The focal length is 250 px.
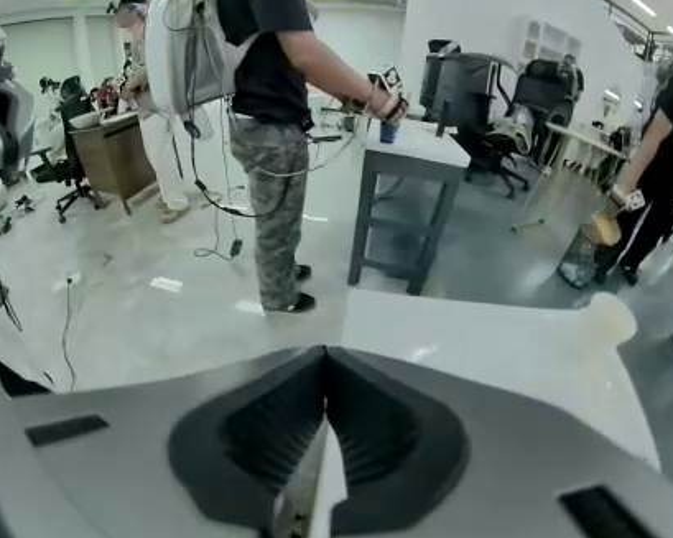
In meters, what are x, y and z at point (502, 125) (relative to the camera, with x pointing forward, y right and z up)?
(1.537, 1.333, 1.070)

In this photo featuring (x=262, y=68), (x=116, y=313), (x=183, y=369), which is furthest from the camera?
(x=116, y=313)

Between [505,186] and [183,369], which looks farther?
[505,186]

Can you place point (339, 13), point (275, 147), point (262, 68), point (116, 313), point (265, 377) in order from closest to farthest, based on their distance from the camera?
point (265, 377) → point (262, 68) → point (275, 147) → point (116, 313) → point (339, 13)

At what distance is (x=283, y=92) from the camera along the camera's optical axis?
528mm

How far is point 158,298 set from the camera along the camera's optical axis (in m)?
1.184

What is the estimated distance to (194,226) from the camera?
5.379 ft

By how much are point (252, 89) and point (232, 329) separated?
39.49 inches

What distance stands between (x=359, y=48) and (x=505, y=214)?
14.106 feet

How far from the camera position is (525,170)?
7.491 feet

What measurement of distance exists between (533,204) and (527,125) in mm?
632

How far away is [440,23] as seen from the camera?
190.8 cm

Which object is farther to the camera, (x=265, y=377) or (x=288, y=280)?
(x=288, y=280)

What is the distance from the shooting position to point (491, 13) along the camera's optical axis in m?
1.792

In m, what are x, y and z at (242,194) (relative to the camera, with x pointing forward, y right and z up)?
(2.019, -0.827, 0.633)

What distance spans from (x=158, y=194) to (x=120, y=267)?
38.34 inches

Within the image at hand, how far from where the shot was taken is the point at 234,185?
7.020 feet

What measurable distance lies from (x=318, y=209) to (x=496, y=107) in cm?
190.7

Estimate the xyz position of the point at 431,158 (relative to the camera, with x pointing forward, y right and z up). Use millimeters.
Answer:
(813, 354, 392)

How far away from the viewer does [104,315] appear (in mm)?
1052

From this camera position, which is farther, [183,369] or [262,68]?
[183,369]

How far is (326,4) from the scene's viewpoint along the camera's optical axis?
9.911 ft

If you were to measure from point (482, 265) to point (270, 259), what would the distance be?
3.216 feet
